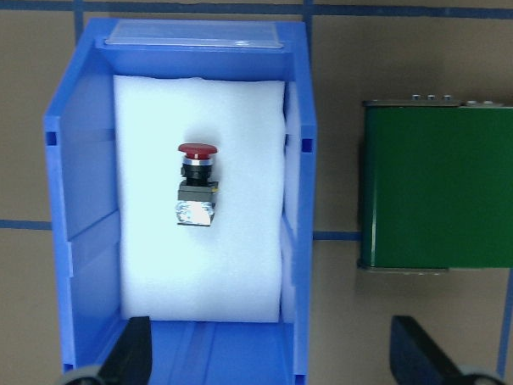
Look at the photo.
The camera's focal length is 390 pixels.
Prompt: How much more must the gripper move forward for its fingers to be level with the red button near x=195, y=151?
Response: Around 21.1 centimetres.

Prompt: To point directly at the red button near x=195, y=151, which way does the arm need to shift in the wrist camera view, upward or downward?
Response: Up.

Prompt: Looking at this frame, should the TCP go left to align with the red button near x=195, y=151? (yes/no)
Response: Yes.

